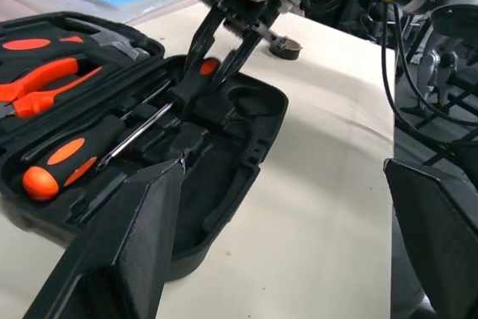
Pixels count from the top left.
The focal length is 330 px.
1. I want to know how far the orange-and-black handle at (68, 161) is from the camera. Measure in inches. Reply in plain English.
The camera is separated from the orange-and-black handle at (68, 161) by 8 inches.
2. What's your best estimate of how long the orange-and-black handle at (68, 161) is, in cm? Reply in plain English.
In the real world, the longest dimension of the orange-and-black handle at (68, 161) is about 8 centimeters.
